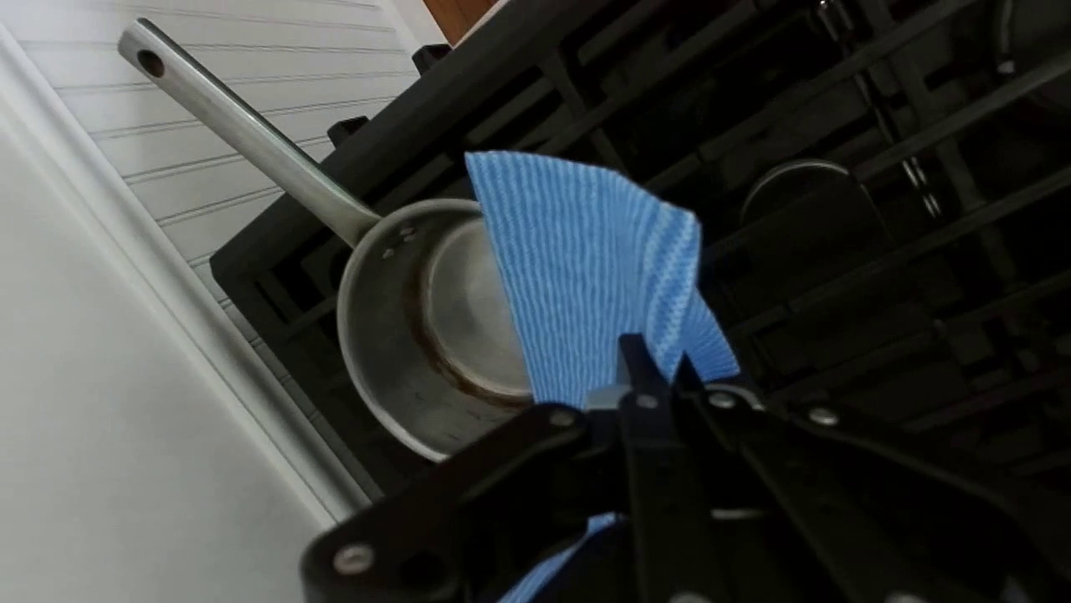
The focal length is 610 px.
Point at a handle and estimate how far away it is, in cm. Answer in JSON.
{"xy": [249, 135], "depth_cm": 32.4}
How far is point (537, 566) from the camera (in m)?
0.114
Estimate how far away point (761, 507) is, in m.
0.097
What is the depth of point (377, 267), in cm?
35.8
